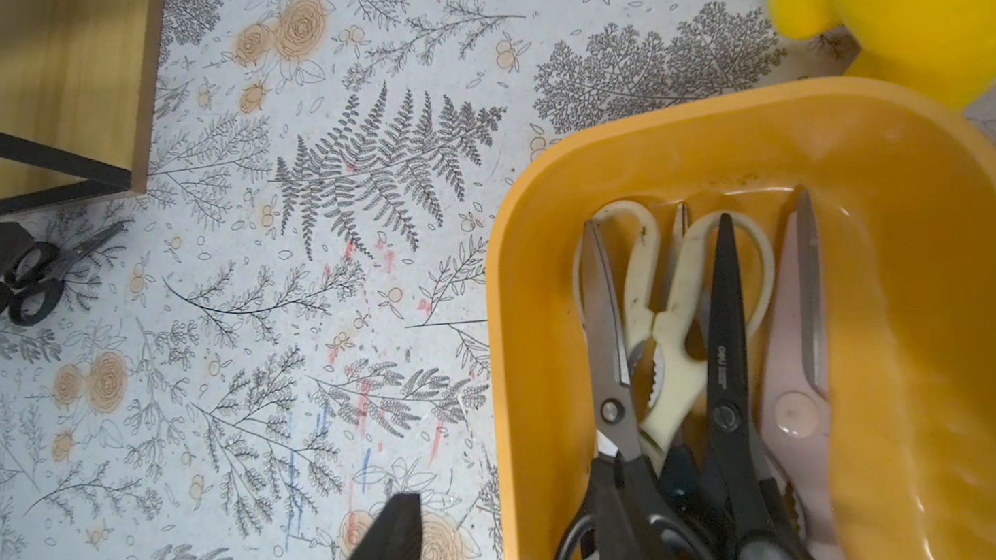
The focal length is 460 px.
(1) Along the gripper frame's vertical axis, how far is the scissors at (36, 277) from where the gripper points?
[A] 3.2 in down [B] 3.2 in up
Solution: A
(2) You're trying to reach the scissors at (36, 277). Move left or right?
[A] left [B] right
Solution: A
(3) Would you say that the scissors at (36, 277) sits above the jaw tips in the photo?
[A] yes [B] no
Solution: A
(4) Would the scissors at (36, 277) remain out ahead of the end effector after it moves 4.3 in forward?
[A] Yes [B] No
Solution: A
